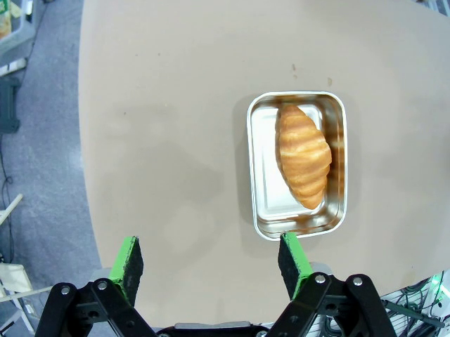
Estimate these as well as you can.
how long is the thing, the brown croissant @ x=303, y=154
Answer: around 13.7cm
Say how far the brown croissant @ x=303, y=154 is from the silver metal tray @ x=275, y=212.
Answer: around 10.5cm
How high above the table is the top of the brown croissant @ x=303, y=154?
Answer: around 5.0cm
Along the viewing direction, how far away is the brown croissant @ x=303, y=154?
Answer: around 30.4cm
